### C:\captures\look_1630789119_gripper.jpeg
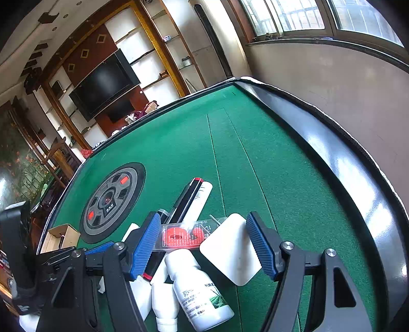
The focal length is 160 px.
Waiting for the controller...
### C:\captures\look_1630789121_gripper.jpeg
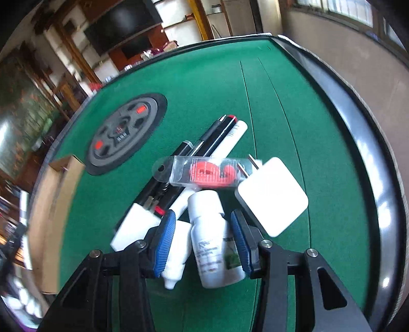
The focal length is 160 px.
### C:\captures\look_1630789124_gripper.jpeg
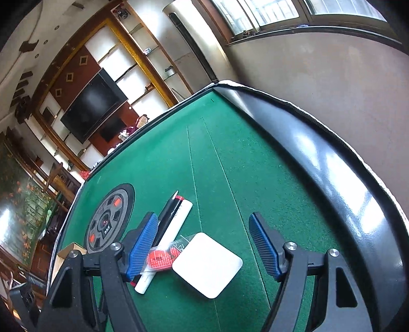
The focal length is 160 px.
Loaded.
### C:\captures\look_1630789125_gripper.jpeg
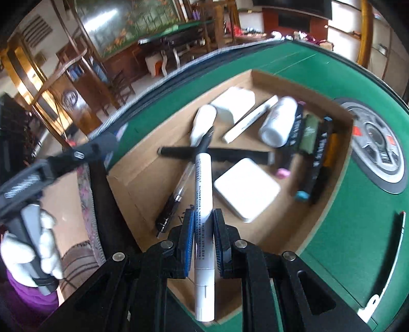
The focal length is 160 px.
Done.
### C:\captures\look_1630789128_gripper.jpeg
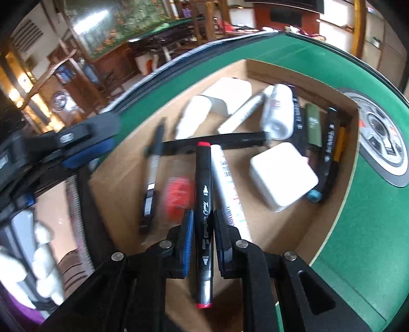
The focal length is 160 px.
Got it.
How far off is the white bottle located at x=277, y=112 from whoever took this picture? 14.5cm.
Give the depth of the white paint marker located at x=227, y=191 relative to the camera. 12.2cm.
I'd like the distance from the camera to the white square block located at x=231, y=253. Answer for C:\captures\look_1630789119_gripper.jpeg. 10.7cm.
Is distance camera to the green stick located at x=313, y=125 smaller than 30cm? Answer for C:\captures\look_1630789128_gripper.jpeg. Yes.
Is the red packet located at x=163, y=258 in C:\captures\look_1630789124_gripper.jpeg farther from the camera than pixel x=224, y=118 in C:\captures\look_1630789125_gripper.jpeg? No.
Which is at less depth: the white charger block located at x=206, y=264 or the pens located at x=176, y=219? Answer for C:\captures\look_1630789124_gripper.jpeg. The white charger block.
